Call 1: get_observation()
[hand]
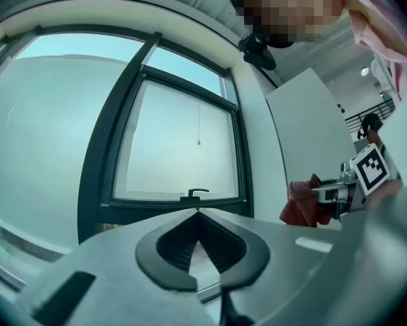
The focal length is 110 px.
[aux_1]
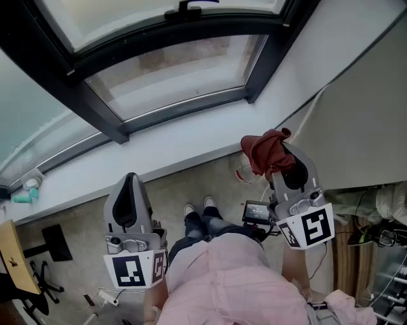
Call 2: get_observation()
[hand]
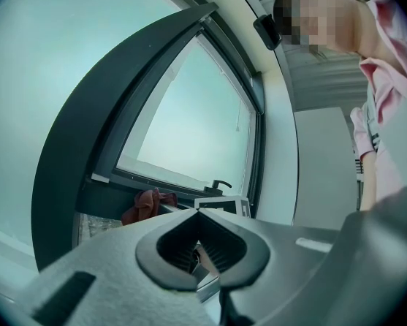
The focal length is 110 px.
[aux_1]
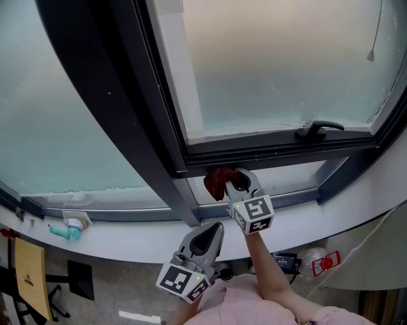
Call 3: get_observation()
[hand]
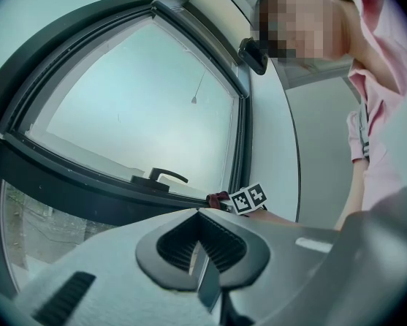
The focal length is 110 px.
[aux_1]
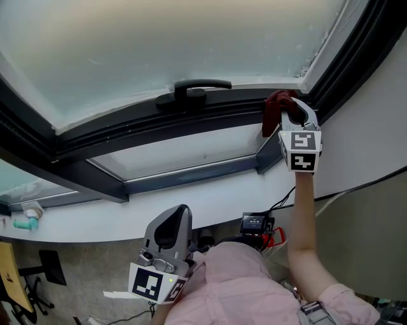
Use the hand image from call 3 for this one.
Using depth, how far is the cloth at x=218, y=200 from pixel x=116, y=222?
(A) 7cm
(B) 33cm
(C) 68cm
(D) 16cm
(B) 33cm
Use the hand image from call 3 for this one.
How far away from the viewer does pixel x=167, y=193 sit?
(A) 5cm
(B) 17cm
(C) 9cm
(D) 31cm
(D) 31cm
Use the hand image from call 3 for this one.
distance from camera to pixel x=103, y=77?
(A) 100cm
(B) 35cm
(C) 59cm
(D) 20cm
(D) 20cm
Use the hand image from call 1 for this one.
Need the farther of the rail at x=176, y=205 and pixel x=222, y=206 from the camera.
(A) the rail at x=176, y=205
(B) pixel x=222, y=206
(B) pixel x=222, y=206
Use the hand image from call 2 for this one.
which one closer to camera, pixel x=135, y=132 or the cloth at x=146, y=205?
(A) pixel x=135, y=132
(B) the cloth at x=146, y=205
(B) the cloth at x=146, y=205
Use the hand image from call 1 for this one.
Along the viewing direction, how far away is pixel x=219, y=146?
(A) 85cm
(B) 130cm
(A) 85cm
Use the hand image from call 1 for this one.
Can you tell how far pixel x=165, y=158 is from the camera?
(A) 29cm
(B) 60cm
(B) 60cm
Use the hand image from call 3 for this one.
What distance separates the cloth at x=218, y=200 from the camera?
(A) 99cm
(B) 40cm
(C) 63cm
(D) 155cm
(B) 40cm
